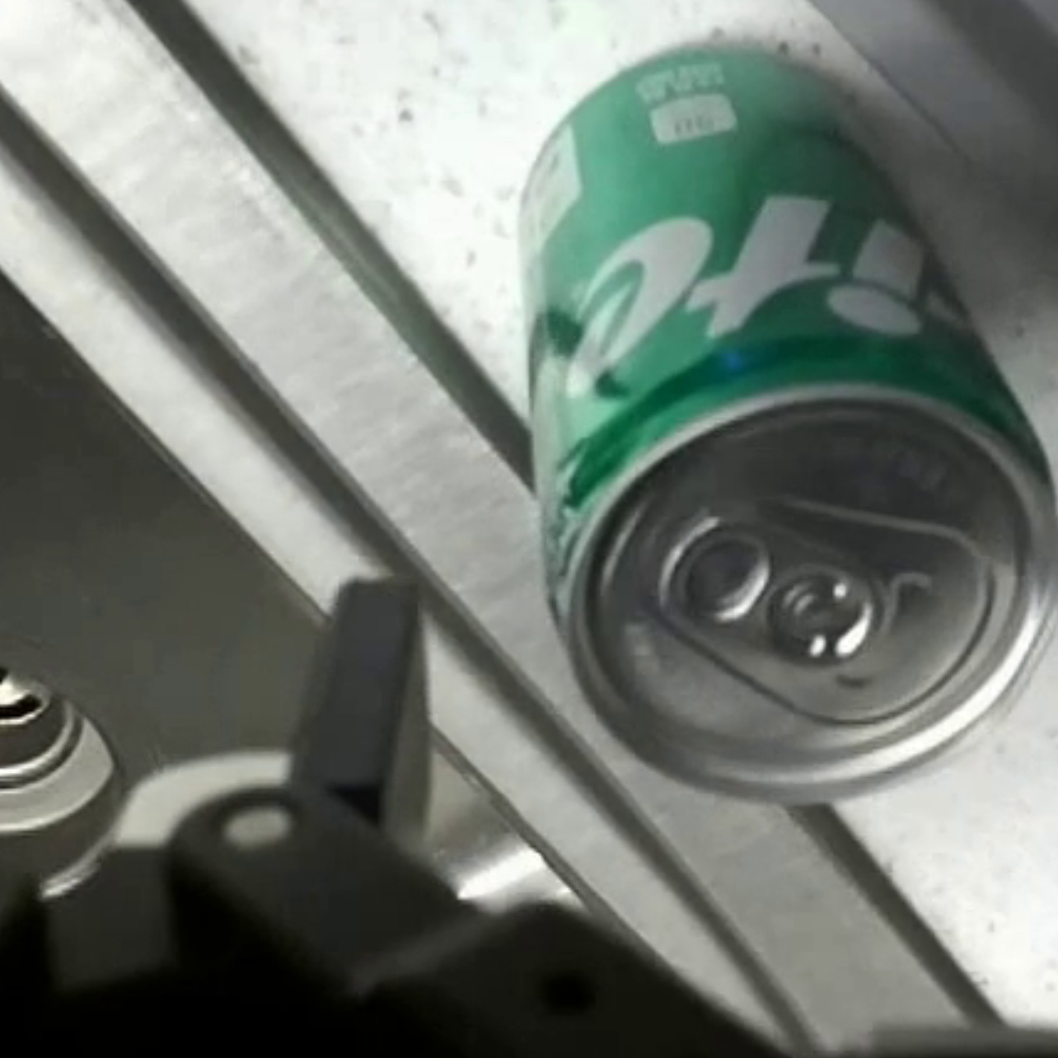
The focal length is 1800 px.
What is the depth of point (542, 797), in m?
0.332
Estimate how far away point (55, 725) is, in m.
0.518
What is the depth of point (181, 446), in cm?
29.7
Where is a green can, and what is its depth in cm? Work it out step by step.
Position in the image: (792, 478)
Opposite edges: (544, 545), (963, 312)
Size in pixels = √((963 - 544)² + (545 - 312)²) = 479 px
Physical size ≈ 5.3 cm
Depth = focal length · physical size / size in pixels = 1800 · 5.3 / 479 = 19.9 cm
